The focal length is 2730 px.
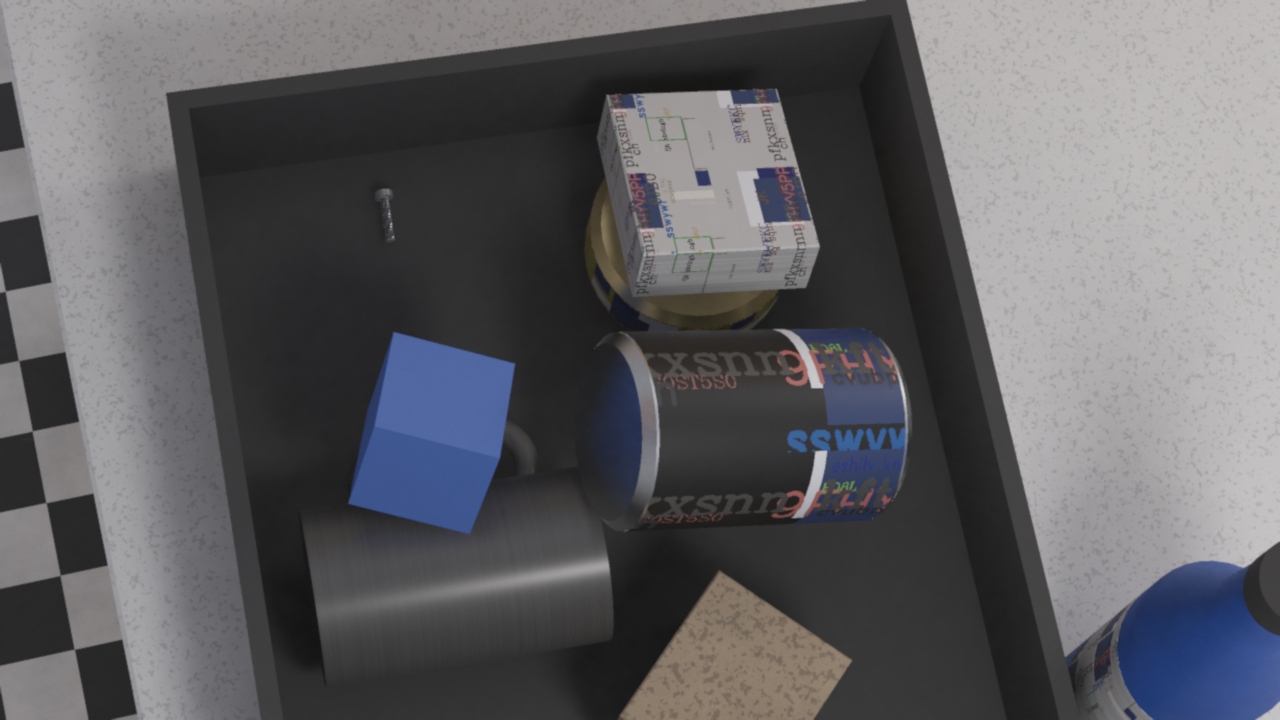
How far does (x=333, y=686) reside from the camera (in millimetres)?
1040

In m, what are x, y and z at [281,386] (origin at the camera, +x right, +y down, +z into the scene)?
(-0.145, 0.011, 1.106)

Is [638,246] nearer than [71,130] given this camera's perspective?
Yes

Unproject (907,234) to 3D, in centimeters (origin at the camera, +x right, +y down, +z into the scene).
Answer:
(11.1, -5.2, 113.3)

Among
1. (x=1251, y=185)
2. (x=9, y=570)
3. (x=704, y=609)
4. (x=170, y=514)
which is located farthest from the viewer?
(x=9, y=570)

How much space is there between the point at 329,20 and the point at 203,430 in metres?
0.189

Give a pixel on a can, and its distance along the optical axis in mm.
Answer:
(741, 428), 991 mm

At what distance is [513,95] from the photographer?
1112mm

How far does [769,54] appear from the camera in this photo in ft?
3.682

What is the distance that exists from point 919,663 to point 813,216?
195 millimetres

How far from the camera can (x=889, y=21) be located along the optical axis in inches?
43.75

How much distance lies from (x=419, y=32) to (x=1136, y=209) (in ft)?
1.040

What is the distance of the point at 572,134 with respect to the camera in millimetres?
1154

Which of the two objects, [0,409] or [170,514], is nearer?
[170,514]

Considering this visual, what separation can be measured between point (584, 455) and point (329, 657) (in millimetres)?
122

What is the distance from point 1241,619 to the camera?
90.6 centimetres

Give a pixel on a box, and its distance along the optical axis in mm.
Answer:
(706, 192), 1069 mm

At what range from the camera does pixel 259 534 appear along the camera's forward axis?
1.086m

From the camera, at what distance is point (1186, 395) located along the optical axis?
1.150 m
